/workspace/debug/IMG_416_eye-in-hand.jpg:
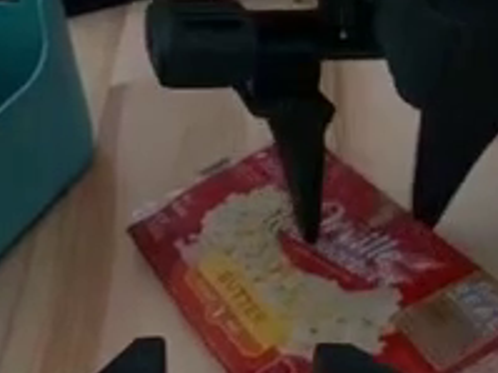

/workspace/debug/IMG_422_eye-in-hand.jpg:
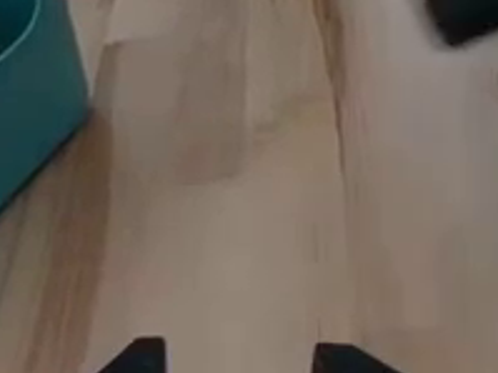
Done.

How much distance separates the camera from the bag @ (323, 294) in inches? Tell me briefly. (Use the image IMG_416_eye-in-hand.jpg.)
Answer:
I'd estimate 13.2 inches.
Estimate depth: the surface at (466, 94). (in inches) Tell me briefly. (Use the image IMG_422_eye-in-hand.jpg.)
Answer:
About 15.6 inches from the camera.
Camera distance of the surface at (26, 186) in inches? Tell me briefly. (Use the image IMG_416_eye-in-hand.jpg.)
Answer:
Close to 16.2 inches.
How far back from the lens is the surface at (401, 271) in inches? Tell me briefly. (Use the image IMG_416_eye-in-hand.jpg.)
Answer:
The camera is 13.2 inches from the surface at (401, 271).
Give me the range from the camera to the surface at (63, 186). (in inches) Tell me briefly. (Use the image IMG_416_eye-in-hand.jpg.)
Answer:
That's 17.3 inches.
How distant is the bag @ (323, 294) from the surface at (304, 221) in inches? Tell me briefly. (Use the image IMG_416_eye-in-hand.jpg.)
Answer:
They're about 1.2 inches apart.
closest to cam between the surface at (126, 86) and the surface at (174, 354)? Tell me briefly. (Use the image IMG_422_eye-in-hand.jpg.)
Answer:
That would be the surface at (174, 354).
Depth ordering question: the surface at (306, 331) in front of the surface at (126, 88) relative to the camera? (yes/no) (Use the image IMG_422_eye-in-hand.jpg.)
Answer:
yes
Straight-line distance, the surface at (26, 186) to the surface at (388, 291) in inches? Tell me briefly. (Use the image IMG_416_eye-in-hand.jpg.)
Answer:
Best guess: 7.6 inches.
